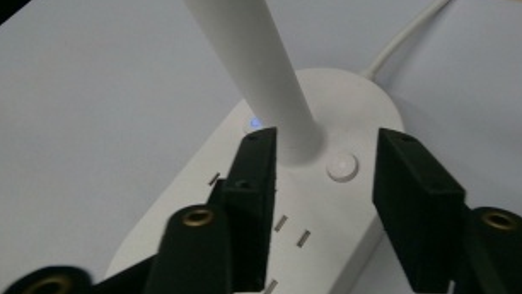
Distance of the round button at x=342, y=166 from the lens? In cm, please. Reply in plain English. Depth: 17 centimetres.
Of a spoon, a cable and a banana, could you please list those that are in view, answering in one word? Cable
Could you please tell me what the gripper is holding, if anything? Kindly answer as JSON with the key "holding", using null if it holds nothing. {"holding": null}
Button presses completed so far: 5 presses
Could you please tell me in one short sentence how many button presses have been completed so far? So far, 5 presses have been completed.
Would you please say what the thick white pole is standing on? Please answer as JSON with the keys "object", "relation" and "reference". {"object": "thick white pole", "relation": "on", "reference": "white base with dark slots"}
